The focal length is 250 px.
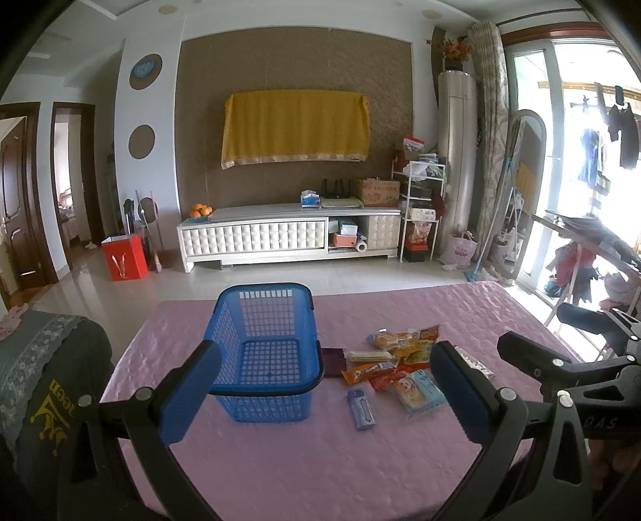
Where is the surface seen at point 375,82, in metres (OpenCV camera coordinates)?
(0.430, -1.535, 1.579)

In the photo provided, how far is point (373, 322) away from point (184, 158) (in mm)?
1965

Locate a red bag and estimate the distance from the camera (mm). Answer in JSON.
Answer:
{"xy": [124, 257], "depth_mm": 1471}

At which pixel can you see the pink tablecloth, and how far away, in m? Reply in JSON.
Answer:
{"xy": [321, 461], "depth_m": 0.272}

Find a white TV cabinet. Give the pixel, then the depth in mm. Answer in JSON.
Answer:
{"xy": [289, 237], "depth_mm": 1752}

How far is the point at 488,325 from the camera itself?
53.7cm

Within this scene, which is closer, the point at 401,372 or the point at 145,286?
the point at 401,372

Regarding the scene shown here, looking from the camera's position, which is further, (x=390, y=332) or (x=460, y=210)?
(x=460, y=210)

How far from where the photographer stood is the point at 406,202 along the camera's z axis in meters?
1.741

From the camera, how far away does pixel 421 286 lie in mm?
1596

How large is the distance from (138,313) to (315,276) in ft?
4.088

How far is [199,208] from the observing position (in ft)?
5.377

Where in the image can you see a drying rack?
[599, 254]

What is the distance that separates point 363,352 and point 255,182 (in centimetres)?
174.2

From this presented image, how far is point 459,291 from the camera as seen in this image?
2.299ft

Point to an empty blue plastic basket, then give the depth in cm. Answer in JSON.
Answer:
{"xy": [265, 349], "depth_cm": 48.3}

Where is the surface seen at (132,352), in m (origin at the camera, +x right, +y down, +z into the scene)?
(-0.448, 0.198, 0.420)

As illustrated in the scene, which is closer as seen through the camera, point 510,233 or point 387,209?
point 387,209

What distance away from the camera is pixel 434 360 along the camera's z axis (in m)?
0.096

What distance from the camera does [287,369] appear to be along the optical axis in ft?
1.433

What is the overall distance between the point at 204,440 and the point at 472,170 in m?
2.225

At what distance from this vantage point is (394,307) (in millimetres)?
637

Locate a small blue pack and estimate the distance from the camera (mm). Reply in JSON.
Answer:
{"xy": [361, 408], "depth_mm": 337}
